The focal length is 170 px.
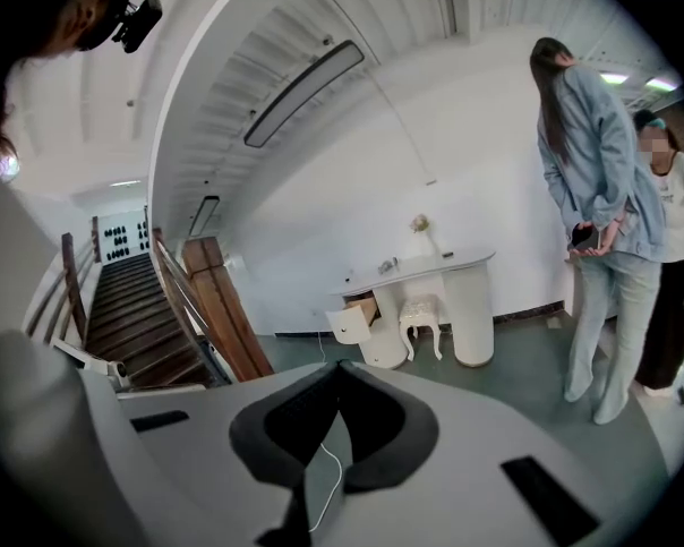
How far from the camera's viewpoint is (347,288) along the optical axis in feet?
4.02

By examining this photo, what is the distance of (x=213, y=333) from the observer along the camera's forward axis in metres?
0.68

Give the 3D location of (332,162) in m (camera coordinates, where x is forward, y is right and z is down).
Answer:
(1.523, -0.094, -1.096)

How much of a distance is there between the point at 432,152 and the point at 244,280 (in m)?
3.42

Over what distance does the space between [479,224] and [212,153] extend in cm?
267.5

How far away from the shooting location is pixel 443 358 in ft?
3.69

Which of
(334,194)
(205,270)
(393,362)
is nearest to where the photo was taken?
(205,270)

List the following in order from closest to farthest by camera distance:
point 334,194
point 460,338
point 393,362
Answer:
point 460,338
point 393,362
point 334,194

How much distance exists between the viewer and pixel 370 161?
1345 mm

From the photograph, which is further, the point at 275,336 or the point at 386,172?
the point at 275,336

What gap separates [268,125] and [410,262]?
1.61 metres

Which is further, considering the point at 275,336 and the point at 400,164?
the point at 275,336

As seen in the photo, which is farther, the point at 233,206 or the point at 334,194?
the point at 233,206

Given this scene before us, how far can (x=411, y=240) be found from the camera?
138.1cm

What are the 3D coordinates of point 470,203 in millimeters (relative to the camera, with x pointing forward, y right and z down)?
(1064, 965, -532)

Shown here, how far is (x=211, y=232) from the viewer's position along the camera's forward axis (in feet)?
9.49

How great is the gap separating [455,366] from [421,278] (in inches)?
29.70

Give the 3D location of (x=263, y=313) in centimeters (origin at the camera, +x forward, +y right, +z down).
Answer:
(300.2, -147.6, 74.1)

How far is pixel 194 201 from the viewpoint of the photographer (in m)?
2.00

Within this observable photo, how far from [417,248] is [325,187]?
3.532 ft

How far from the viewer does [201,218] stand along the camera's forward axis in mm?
2043

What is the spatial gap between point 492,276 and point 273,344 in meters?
3.10

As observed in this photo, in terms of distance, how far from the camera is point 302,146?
5.318ft
